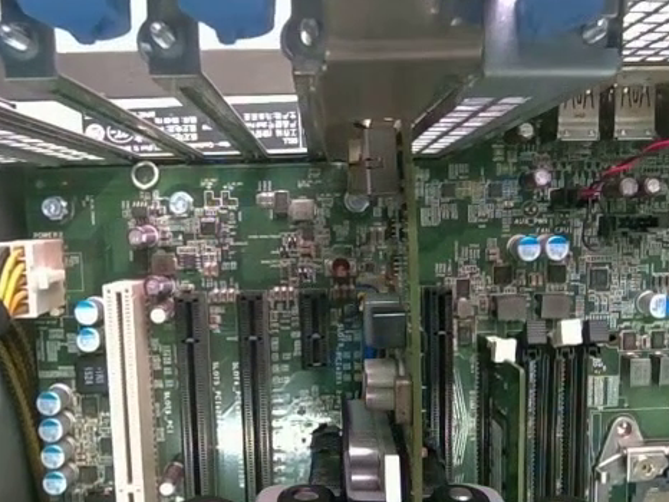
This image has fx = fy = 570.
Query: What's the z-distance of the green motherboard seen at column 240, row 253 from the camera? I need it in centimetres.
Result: About 19 centimetres.
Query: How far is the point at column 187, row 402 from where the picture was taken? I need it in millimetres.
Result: 189 millimetres.
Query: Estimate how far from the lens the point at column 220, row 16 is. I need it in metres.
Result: Approximately 0.07 metres.
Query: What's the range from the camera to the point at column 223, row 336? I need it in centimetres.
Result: 19 centimetres or so.
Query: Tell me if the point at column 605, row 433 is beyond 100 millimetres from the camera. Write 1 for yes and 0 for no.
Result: 1
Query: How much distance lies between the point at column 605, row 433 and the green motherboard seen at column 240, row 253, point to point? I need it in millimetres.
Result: Straight line: 143 millimetres.
